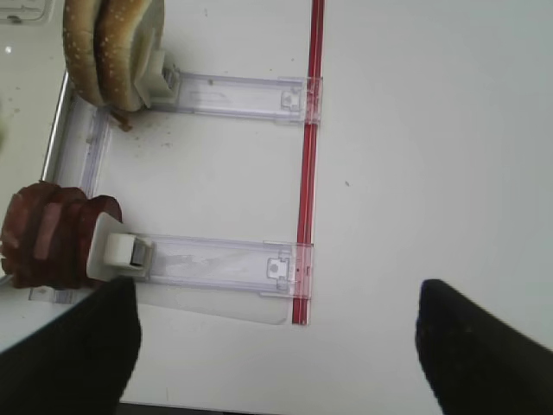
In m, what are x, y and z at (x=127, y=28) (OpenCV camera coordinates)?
(-0.090, -0.099, 0.253)

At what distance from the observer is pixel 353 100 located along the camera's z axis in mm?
337

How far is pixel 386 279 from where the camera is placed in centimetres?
29.8

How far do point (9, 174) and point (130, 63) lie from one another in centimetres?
13.8

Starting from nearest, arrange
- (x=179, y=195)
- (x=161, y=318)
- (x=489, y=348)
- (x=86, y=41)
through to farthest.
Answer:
(x=489, y=348)
(x=86, y=41)
(x=161, y=318)
(x=179, y=195)

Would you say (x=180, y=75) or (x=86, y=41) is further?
(x=180, y=75)

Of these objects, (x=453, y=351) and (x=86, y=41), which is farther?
(x=86, y=41)

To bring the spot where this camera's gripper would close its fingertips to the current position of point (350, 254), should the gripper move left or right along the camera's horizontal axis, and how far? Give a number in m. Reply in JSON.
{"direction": "right", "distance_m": 0.052}

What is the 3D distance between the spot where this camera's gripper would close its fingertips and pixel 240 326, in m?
0.181

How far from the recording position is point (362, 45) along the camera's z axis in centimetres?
35.1

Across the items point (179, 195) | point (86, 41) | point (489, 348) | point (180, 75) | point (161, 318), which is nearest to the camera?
point (489, 348)

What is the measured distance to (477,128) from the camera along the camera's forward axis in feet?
1.085

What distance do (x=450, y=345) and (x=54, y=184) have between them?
24.6 centimetres

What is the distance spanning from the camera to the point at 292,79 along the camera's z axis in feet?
1.121

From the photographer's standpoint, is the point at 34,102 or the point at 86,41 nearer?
the point at 86,41

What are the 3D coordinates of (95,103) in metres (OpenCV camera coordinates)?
(-0.124, -0.062, 0.288)

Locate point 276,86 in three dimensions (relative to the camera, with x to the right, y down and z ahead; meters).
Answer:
(-0.002, -0.087, 0.340)

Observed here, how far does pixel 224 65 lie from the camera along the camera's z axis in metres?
0.345

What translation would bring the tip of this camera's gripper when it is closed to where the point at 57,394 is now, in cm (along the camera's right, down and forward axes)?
(-4.1, 0.5, -4.0)

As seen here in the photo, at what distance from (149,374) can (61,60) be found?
251 millimetres

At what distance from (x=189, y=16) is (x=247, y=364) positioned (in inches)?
10.96

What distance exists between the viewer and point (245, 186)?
1.040 feet

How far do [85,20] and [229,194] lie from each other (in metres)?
0.143

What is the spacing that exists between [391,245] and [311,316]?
0.252 feet

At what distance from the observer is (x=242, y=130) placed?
0.330 metres

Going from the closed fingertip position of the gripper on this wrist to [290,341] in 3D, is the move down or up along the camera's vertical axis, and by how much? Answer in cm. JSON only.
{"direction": "down", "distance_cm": 6.7}

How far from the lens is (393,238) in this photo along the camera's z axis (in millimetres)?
307
